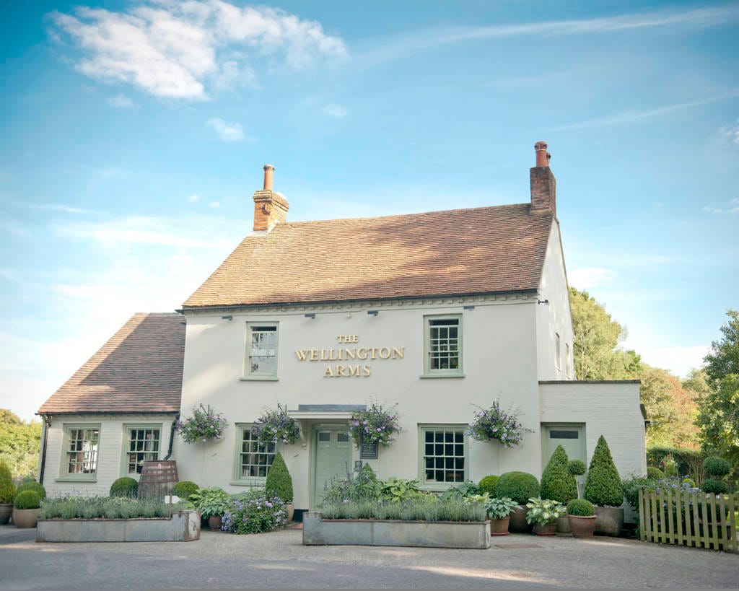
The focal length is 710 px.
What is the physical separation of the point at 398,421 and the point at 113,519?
7.25 meters

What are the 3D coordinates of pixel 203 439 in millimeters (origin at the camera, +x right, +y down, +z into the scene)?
(-4611, 4019, 19859)

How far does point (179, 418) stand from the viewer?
20.6 meters

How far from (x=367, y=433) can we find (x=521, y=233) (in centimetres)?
733

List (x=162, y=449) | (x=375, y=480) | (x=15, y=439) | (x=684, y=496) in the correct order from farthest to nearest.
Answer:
(x=15, y=439) → (x=162, y=449) → (x=375, y=480) → (x=684, y=496)

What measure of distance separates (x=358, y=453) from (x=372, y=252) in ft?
20.2

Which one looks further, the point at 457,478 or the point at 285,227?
the point at 285,227

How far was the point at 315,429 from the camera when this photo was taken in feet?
64.1

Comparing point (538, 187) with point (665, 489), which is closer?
point (665, 489)

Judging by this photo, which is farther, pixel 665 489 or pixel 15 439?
pixel 15 439

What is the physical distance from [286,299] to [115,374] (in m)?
6.59

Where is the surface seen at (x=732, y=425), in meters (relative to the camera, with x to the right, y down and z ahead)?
(13.91, 4.97, 27.30)

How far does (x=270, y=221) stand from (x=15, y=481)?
39.6 ft

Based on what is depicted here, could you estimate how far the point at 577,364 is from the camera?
129 ft

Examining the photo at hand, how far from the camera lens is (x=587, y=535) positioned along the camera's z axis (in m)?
15.2

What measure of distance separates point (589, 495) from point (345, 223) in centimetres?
1184

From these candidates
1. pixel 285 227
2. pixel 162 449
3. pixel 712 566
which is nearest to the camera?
pixel 712 566

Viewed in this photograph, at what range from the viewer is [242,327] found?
20.6 m

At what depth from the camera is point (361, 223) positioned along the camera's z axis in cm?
2355

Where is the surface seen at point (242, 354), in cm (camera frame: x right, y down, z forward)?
(-363, 169, 2042)

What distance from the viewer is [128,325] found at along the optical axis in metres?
25.0

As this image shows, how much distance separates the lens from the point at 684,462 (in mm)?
31828

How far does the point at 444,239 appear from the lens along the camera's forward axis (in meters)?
21.3
